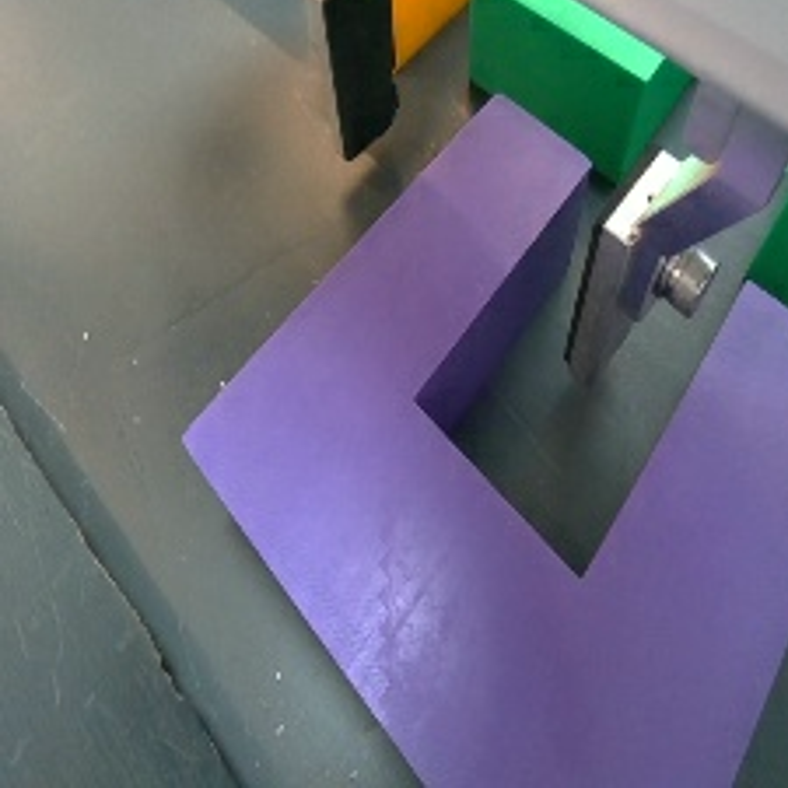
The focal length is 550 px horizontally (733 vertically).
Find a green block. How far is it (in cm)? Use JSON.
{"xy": [604, 89], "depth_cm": 15.5}
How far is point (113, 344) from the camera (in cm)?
15.0
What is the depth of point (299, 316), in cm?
11.6
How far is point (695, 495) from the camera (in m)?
0.099
